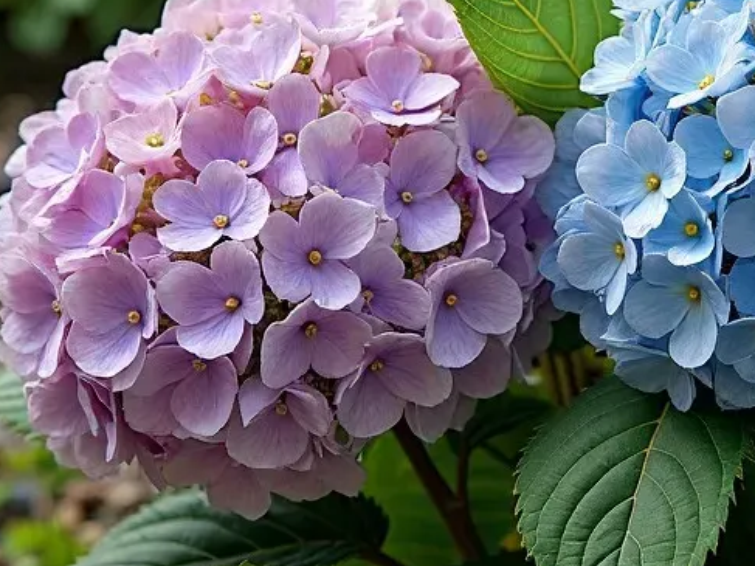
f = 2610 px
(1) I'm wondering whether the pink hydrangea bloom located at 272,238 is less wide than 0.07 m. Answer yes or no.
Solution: No
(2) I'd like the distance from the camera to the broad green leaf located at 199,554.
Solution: Approximately 71.3 cm
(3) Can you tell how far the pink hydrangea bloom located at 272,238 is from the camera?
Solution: Approximately 63.6 cm
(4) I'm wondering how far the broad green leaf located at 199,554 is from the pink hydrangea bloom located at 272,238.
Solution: Approximately 12.2 cm
